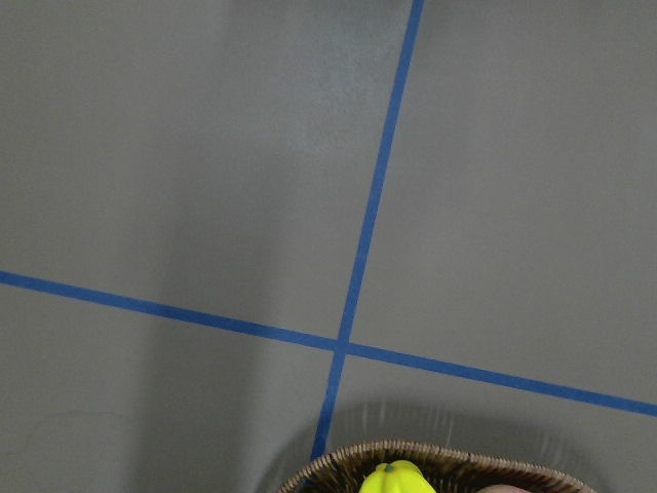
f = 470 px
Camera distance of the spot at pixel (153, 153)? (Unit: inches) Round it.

~16 inches

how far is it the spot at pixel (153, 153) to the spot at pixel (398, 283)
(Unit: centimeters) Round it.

~24 centimeters

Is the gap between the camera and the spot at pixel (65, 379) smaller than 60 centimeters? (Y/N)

Y

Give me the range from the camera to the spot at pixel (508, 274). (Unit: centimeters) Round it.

~41 centimeters

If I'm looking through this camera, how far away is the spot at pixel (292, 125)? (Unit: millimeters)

~409 millimeters

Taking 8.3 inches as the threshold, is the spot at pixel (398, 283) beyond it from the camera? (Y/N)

Y

